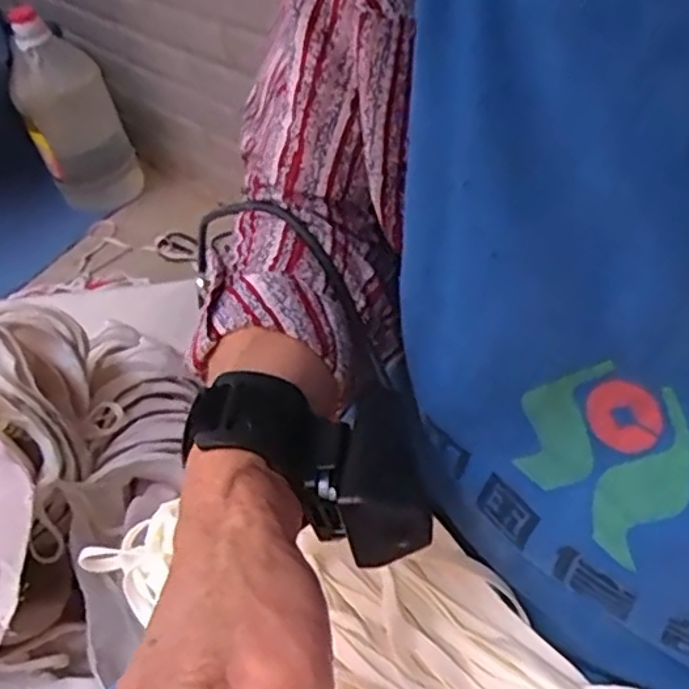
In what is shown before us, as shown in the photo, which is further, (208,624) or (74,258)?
(74,258)

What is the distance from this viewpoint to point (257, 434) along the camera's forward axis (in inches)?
9.92

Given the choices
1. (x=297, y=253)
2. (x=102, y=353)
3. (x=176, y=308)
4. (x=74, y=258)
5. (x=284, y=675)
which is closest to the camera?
(x=284, y=675)

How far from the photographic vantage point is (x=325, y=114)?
287 mm

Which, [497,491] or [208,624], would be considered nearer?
[208,624]

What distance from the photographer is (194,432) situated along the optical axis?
0.255 meters

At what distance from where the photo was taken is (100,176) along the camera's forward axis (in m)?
1.454

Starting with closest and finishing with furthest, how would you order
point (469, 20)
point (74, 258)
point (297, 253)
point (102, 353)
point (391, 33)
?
1. point (469, 20)
2. point (391, 33)
3. point (297, 253)
4. point (102, 353)
5. point (74, 258)

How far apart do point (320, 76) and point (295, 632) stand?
0.637 ft

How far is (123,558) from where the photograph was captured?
415mm

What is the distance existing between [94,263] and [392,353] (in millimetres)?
1096

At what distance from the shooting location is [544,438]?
0.873 feet

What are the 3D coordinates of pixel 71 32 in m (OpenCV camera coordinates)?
(-0.557, -0.635, 1.540)

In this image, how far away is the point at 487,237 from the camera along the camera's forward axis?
0.779ft

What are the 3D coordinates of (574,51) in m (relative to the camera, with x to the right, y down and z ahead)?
(0.058, -0.074, 0.193)

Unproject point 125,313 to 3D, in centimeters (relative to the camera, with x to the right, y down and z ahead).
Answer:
(-30.0, -4.1, 101.6)

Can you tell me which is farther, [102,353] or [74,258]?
[74,258]

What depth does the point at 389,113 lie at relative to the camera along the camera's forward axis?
0.882 ft

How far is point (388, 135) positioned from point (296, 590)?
6.43 inches

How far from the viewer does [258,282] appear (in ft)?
1.019

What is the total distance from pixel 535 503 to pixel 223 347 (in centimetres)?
13.5

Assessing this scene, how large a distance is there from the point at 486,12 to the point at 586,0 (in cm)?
3.3

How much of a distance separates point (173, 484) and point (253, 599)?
582 millimetres
